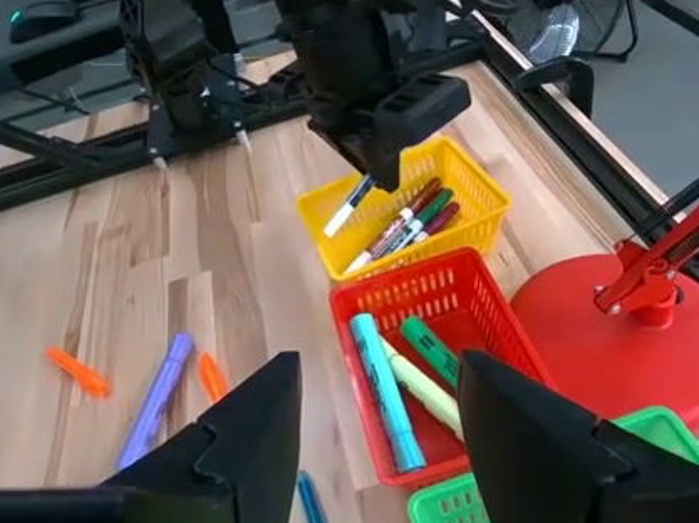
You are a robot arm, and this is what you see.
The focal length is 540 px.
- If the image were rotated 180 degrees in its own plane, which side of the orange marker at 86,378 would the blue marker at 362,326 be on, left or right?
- Left.
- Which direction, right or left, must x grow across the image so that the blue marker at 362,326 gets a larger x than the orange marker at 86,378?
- Right.
